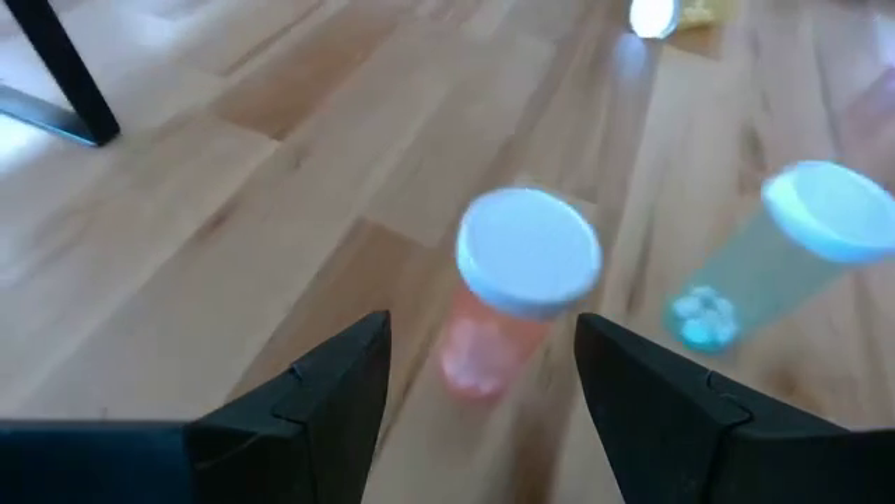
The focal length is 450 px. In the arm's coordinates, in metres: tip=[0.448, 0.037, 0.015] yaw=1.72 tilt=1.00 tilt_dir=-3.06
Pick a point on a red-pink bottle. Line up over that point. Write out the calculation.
Red-pink bottle: pixel (513, 286)
Going straight down, the gripper lands at: (492, 334)
Error right in the image: about -0.002 m
Error up in the image: about -0.007 m, ignoring height (the point only appears above the landing spot because of the viewpoint)
Image right, in the arm's axes = (cos(yaw), sin(yaw)) = (cos(1.72), sin(1.72)) = (-0.149, 0.989)
Image up, in the arm's axes = (-sin(yaw), cos(yaw)) = (-0.989, -0.149)
Move = error right * image right + error up * image up = -0.002 * (-0.149, 0.989) + (-0.007) * (-0.989, -0.149) = (0.007, -0.001) m
Target = tip + move = (0.448, 0.037) + (0.007, -0.001) = (0.455, 0.036) m
Distance to move = sqrt(0.007^2 + (-0.001)^2) = 0.007 m
Lined up before moving (within 0.02 m)? 0.007 < 0.02, so yes
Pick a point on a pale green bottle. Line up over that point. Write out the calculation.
Pale green bottle: pixel (783, 252)
Going straight down, the gripper lands at: (492, 334)
Error right in the image: about 0.068 m
Error up in the image: about 0.014 m
Image right, in the arm's axes = (cos(yaw), sin(yaw)) = (cos(1.72), sin(1.72)) = (-0.149, 0.989)
Image up, in the arm's axes = (-sin(yaw), cos(yaw)) = (-0.989, -0.149)
Move = error right * image right + error up * image up = 0.068 * (-0.149, 0.989) + 0.014 * (-0.989, -0.149) = (-0.024, 0.065) m
Target = tip + move = (0.448, 0.037) + (-0.024, 0.065) = (0.424, 0.102) m
Distance to move = sqrt((-0.024)^2 + 0.065^2) = 0.069 m
Lined up before moving (within 0.02 m)? 0.069 >= 0.02, so no
